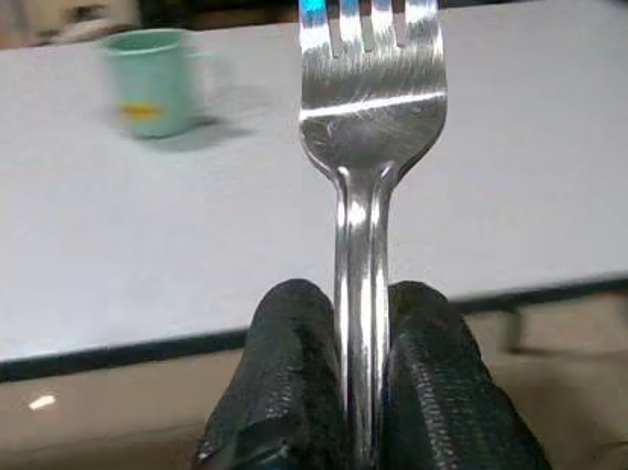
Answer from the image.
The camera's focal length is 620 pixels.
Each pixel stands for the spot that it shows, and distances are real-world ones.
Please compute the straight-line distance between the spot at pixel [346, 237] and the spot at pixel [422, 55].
0.040 m
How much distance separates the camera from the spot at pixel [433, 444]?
0.061 m
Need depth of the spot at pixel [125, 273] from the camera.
0.372 m
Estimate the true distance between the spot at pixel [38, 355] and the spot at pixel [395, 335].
0.277 m
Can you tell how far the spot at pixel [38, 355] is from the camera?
0.309 m
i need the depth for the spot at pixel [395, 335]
0.081 m
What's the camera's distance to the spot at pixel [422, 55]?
0.115 m
